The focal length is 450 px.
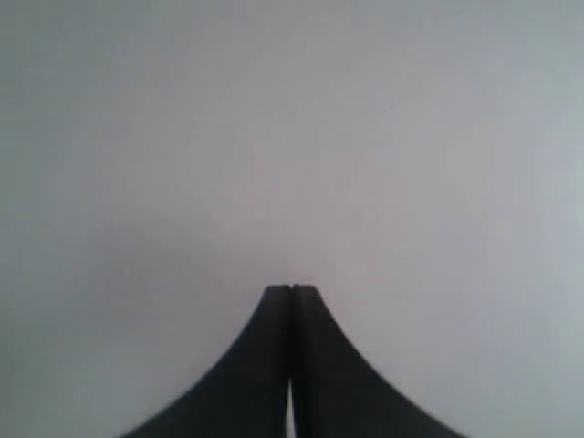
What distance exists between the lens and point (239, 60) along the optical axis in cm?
33.1

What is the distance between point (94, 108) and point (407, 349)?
27.3 cm

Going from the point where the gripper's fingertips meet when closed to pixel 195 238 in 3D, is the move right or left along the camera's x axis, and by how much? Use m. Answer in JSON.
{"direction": "left", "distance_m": 0.066}

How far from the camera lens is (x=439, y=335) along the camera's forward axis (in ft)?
1.000

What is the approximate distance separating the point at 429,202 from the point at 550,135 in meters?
0.105

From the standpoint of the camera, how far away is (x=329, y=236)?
310 millimetres

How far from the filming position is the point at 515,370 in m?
0.303

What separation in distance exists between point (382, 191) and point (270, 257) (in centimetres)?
9.2

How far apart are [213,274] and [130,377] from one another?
8.3cm

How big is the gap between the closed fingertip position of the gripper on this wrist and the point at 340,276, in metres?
0.192

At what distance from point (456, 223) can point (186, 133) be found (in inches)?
7.89

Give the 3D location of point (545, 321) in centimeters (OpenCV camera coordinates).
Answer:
(17.3, 8.3, 30.8)

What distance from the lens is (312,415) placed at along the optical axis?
64 millimetres

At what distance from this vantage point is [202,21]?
33.7cm

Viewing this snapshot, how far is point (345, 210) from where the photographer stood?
12.35 inches

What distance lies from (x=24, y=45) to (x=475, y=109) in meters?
0.332

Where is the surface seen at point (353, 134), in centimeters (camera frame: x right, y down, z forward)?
(4.5, -4.6, 32.3)

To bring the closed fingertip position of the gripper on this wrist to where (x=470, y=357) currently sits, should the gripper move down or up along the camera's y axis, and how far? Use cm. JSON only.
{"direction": "down", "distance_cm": 7.4}

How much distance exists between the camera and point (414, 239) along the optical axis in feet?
1.027

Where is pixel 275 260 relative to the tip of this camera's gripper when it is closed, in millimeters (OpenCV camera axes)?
(-12, 10, 186)

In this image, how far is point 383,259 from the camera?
1.017ft

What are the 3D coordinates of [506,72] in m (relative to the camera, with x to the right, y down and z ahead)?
(0.162, -0.094, 0.340)
